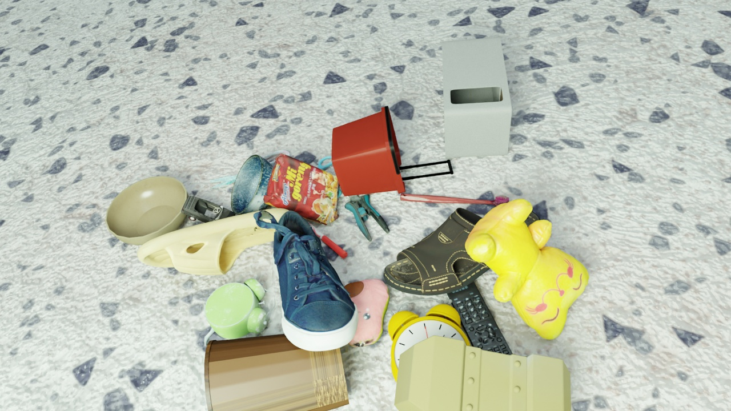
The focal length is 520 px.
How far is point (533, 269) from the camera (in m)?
0.692
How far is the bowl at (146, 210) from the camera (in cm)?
97.6
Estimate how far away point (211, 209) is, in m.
0.929
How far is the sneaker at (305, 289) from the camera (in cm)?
74.5
